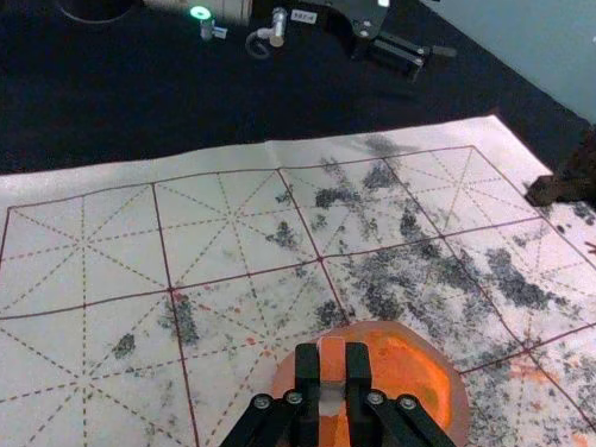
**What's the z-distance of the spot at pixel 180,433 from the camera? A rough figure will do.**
I'd say 23 centimetres.

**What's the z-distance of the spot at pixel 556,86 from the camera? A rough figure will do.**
I'd say 53 centimetres.

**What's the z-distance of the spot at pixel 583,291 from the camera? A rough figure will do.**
I'd say 32 centimetres.

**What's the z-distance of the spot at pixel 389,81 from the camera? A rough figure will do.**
I'd say 52 centimetres.

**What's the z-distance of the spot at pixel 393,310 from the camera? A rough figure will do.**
I'd say 30 centimetres.

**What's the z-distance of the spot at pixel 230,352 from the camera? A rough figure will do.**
I'd say 27 centimetres.

